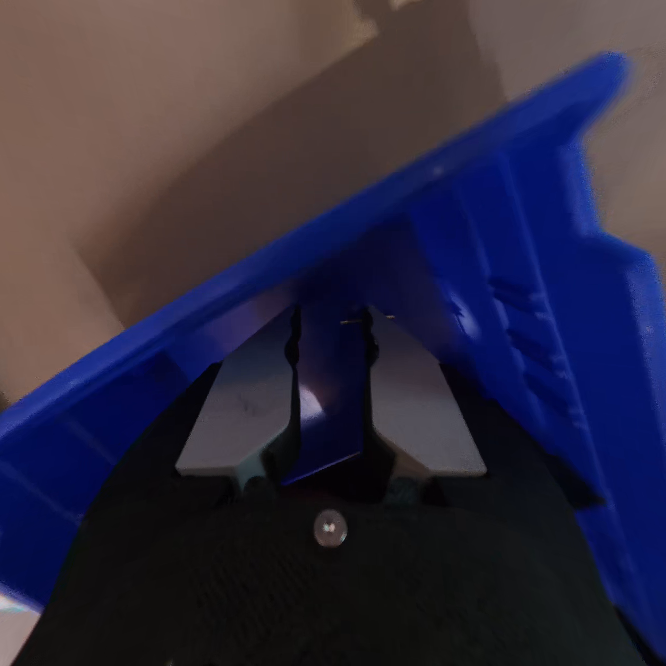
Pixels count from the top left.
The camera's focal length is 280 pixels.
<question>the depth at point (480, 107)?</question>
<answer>12.7 centimeters.</answer>
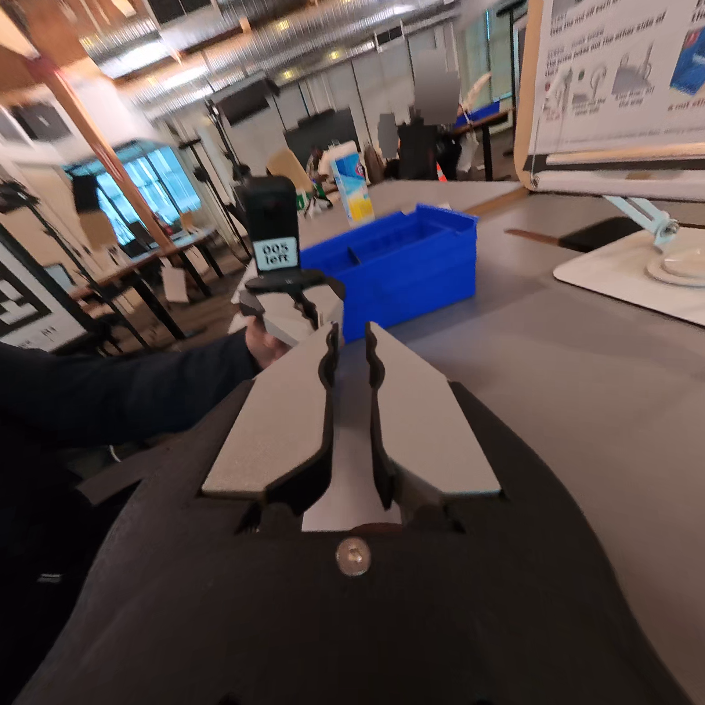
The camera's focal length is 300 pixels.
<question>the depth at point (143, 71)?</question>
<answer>464.1 centimeters.</answer>
